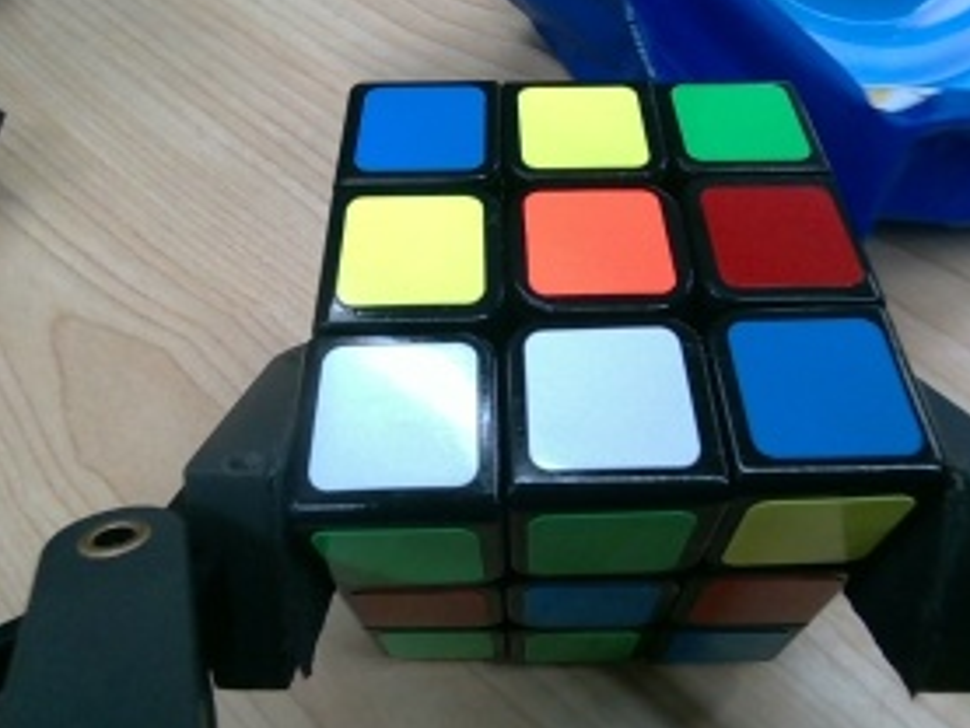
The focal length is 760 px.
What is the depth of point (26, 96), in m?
0.183
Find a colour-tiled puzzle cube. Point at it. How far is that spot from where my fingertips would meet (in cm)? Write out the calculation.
Where the fingertips would meet: at (572, 387), depth: about 11.2 cm
Colour-tiled puzzle cube: at (614, 453), depth: about 6.3 cm
Forward = object depth - fingertip depth = 6.3 - 11.2 = -4.9 cm
Right of the fingertips: about 0.0 cm
Down from the fingertips: about 0.3 cm
Straight-line distance = sqrt(forward^2 + right^2 + down^2) = sqrt((-4.9)^2 + 0.0^2 + 0.3^2) = 4.9 cm
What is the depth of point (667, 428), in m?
0.065
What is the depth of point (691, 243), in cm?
7.7
